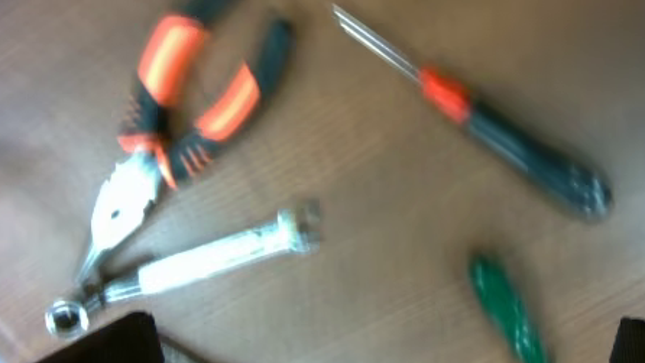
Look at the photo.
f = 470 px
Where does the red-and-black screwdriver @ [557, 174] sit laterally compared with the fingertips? 0.076 meters right
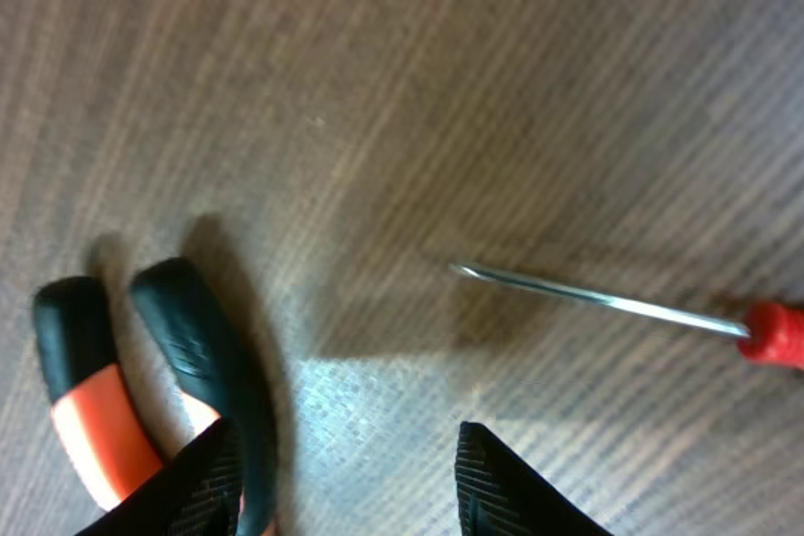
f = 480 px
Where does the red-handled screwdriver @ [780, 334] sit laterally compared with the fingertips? 0.072 meters right
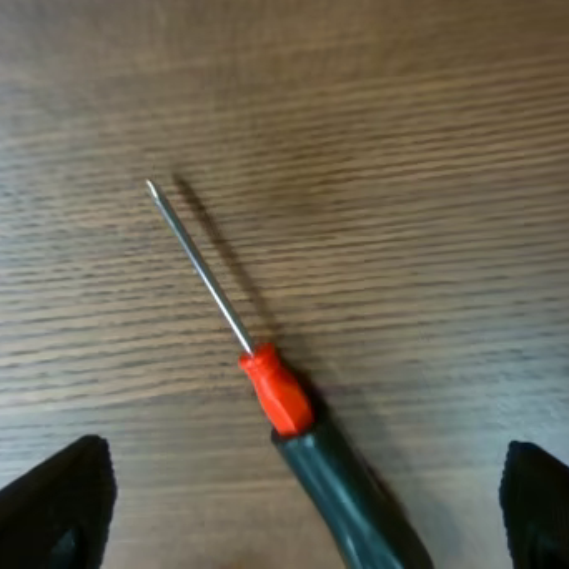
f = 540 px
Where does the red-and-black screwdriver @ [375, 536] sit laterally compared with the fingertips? 0.020 meters right
